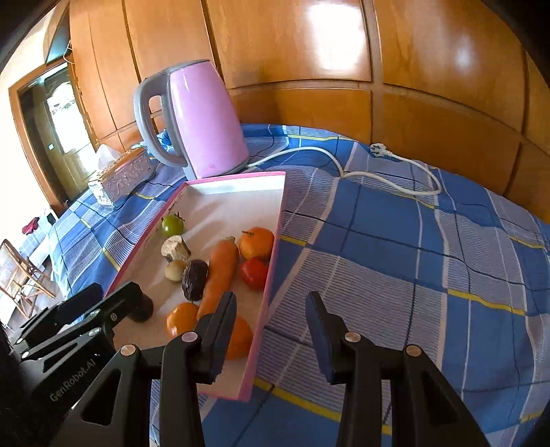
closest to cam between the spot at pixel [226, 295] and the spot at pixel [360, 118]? The spot at pixel [226, 295] is closest.
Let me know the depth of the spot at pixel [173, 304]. I'd say 202 millimetres.
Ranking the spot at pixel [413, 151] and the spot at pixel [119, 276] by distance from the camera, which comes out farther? My answer is the spot at pixel [413, 151].
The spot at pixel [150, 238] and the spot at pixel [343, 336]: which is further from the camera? The spot at pixel [150, 238] is deeper.
